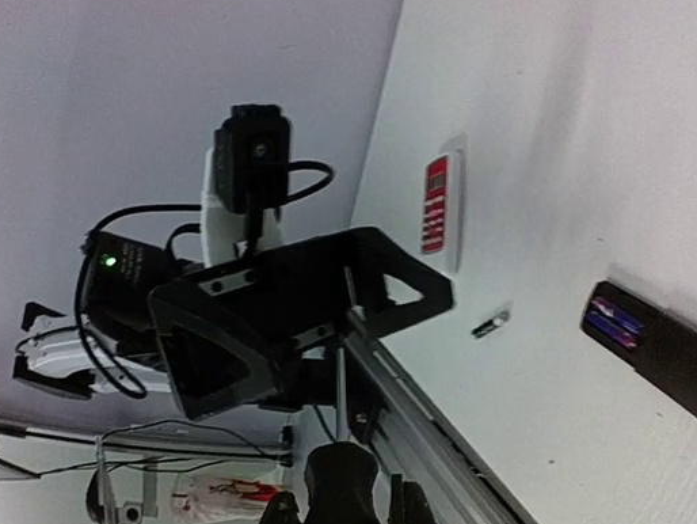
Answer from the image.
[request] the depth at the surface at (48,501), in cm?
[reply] 78 centimetres
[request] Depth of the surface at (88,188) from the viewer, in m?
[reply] 0.62 metres
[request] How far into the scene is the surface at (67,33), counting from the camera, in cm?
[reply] 55 centimetres
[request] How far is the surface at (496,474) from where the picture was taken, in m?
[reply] 0.35 metres
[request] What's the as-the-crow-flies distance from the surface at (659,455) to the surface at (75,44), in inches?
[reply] 32 inches
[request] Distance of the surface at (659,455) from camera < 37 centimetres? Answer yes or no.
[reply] Yes
